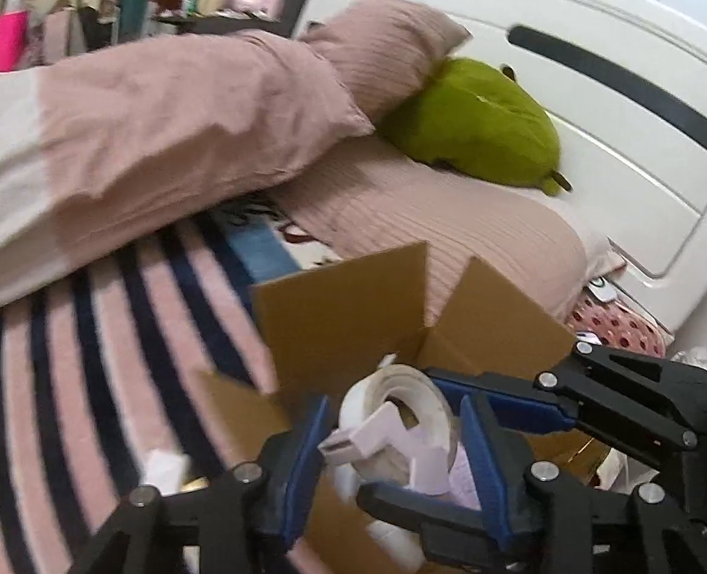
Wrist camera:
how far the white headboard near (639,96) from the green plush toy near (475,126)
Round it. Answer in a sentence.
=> The white headboard near (639,96) and the green plush toy near (475,126) sit about 33 cm from each other.
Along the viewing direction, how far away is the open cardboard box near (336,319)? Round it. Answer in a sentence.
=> The open cardboard box near (336,319) sits 23 cm from the camera.
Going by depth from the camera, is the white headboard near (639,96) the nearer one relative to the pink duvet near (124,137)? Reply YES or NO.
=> NO
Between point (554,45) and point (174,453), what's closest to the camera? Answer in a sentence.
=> Comparing point (554,45) and point (174,453), the smaller distance from the camera belongs to point (174,453).
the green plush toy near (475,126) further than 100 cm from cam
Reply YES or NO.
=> NO
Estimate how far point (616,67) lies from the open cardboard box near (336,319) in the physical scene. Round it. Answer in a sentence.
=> The Euclidean distance from the open cardboard box near (336,319) to point (616,67) measures 70 cm.
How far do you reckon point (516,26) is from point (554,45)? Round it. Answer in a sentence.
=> The 3D distance between point (516,26) and point (554,45) comes to 11 cm.
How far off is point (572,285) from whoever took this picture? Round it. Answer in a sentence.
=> The distance between the lens and point (572,285) is 45 cm.
